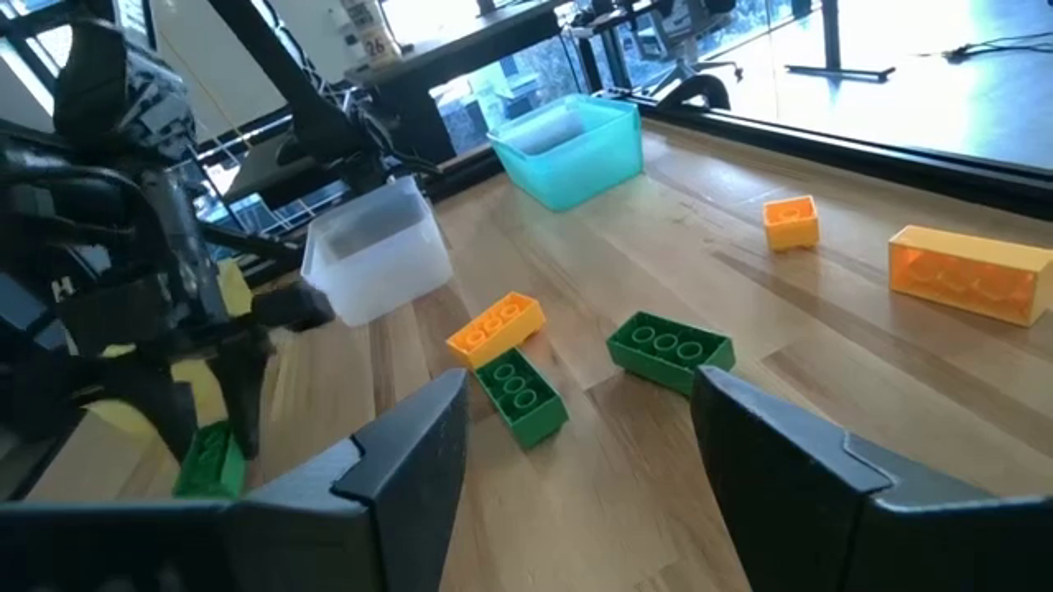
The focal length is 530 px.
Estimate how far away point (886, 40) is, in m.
3.25
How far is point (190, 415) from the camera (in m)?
0.34
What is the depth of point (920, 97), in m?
2.56
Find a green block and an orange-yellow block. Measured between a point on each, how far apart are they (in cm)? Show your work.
Green block: pixel (660, 347), depth ≈ 29.9 cm
Orange-yellow block: pixel (984, 277), depth ≈ 25.3 cm
Gap in the image plane ≈ 15.1 cm
Depth gap = 29.9 - 25.3 = 4.6 cm
Straight-line distance = sqrt(gap in the image plane^2 + depth gap^2) = sqrt(15.1^2 + 4.6^2) = 15.8 cm
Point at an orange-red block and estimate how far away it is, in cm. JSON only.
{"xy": [792, 214], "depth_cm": 35.7}
